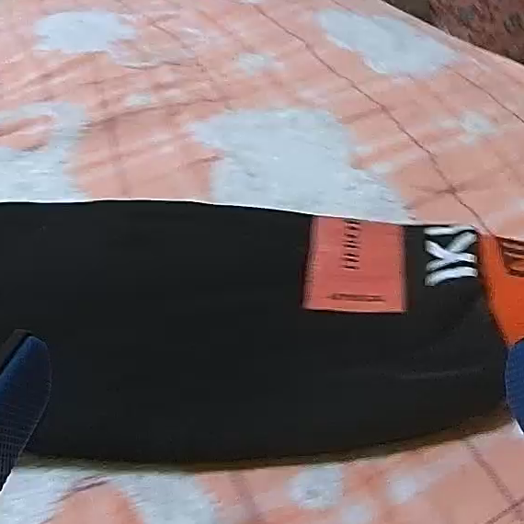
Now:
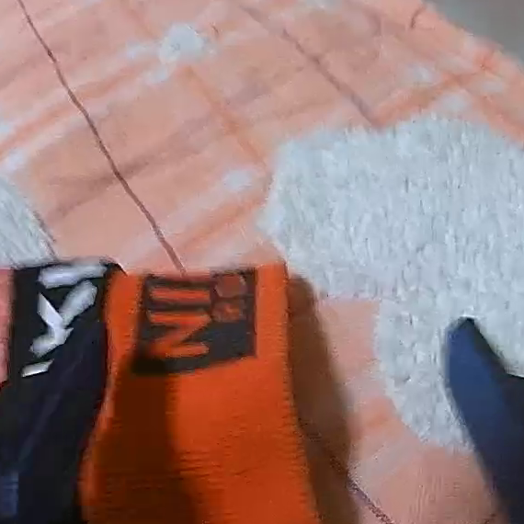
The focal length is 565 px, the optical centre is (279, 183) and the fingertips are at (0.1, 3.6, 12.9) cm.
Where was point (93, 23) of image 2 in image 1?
[408, 97]
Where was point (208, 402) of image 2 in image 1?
out of view
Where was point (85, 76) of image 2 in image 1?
[418, 130]
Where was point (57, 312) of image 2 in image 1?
[444, 248]
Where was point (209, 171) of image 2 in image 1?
[507, 196]
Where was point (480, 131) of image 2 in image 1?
out of view
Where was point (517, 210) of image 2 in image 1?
out of view
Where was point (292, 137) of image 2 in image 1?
out of view
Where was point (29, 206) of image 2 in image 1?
[396, 196]
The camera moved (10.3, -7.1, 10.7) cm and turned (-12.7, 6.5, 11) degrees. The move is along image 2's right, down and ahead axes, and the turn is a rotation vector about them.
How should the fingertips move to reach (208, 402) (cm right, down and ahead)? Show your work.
Same point in image 1: out of view, so can't triangulate
Estimated depth ≈ 11.2 cm
Right of the camera ≈ -1.5 cm
Down from the camera ≈ 4.6 cm
Offset = (right, down, depth) - fingertips = (-1.5, 4.6, 11.2) - (0.1, 3.6, 12.9) = (-1.6, 1.0, -1.7) cm
Would the fingertips close on that exact spot? yes
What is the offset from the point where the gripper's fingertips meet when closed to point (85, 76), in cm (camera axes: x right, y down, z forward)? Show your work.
Same point in image 1: (418, 130)
Lens distortion: noticeable, but triangulation still works here
Without the rotation = (418, 130) rotated by (12.7, -6.5, -11) degrees = (332, -19)
Shift in x = 332 - 85 = 247 px
Pixels from centre = 332 - 279 = 53 px
Depth = (focal length × move right - pixels from centre × move ahead) / shift = (565 × 10.3 - 53 × 10.7) / 247 = (5819.5 - 567.1) / 247 = 5252.4 / 247 = 21.3 cm
Right of the camera ≈ -7.7 cm
Down from the camera ≈ -4.3 cm
Offset = (right, down, depth) - fingertips = (-7.7, -4.3, 21.3) - (0.1, 3.6, 12.9) = (-7.8, -7.9, 8.4) cm
Would the fingertips close on that exact spot? no
